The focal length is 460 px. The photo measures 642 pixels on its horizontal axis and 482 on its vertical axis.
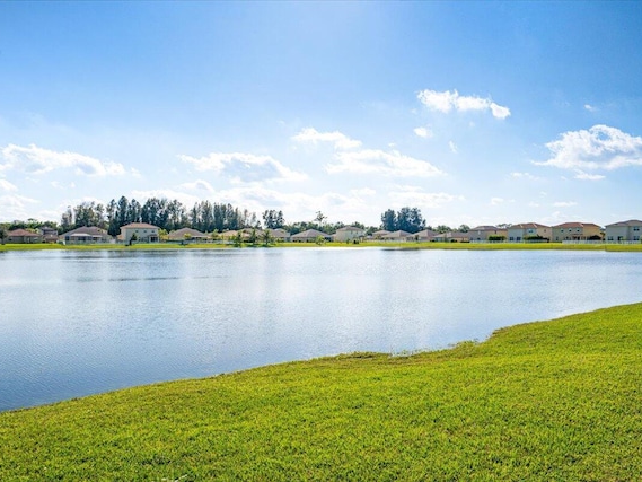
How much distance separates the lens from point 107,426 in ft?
22.0

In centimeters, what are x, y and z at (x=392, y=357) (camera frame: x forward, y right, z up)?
(1200, 183, -300)

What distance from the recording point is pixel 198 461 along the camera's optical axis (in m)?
5.52

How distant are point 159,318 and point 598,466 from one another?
630 inches

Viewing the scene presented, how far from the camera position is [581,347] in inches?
435

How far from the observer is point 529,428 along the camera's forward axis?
612cm

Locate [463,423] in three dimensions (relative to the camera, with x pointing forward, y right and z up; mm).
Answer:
(6278, 1910, -2462)

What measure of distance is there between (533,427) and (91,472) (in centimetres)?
552

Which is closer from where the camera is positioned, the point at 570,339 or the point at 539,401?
the point at 539,401

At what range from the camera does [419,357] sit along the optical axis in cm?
1179

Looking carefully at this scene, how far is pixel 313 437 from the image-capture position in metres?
6.01

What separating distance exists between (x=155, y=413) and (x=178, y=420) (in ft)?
1.95

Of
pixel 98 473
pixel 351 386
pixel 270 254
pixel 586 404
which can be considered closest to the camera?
pixel 98 473

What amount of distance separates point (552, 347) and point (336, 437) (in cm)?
772

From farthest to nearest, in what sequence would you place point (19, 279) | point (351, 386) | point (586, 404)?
point (19, 279), point (351, 386), point (586, 404)

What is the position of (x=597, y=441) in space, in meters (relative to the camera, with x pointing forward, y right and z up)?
(5.72, 3.37, -2.45)

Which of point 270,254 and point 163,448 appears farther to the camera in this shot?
point 270,254

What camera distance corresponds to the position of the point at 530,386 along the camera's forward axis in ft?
25.0

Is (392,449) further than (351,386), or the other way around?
(351,386)

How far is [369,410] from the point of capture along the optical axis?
6900 mm

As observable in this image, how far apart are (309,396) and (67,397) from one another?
18.3 feet

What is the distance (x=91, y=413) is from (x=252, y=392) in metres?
2.57

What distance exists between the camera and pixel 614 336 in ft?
39.0
